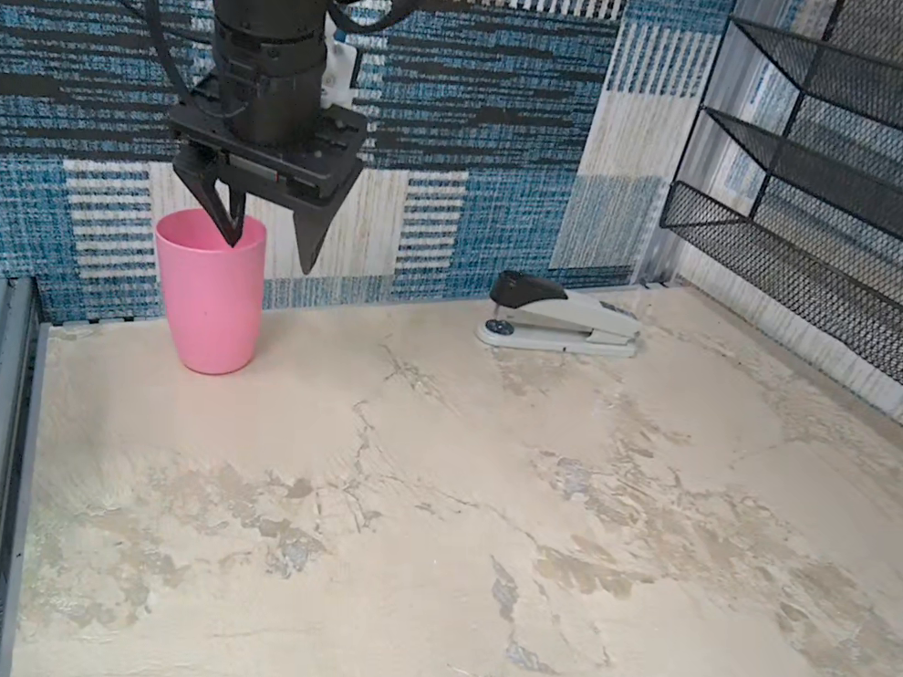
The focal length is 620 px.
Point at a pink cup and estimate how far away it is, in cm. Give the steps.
Position in the image: (212, 296)
Endpoints: (161, 291), (264, 291)
Size in the image = 264 - 161 = 103 px
Actual size ≈ 7.4 cm
Distance = focal length · actual size / size in the image = 620 · 7.4 / 103 = 44.5 cm
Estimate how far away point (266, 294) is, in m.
0.662
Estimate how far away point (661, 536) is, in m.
0.412
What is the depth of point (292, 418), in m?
0.461
